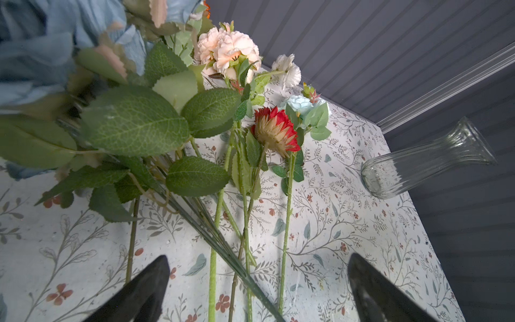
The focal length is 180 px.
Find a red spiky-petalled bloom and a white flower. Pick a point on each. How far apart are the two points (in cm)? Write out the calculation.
Red spiky-petalled bloom: at (272, 130), depth ≈ 28.7 cm
White flower: at (283, 64), depth ≈ 40.8 cm
Offset in the image plane ≈ 16.3 cm
Depth offset = 40.8 - 28.7 = 12.1 cm
Straight-line distance = sqrt(offset in the image plane^2 + depth offset^2) = sqrt(16.3^2 + 12.1^2) = 20.3 cm
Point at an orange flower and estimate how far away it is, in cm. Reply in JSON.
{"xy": [61, 295], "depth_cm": 15.0}
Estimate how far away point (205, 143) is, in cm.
27.8
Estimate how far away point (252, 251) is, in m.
0.249
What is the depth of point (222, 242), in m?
0.217
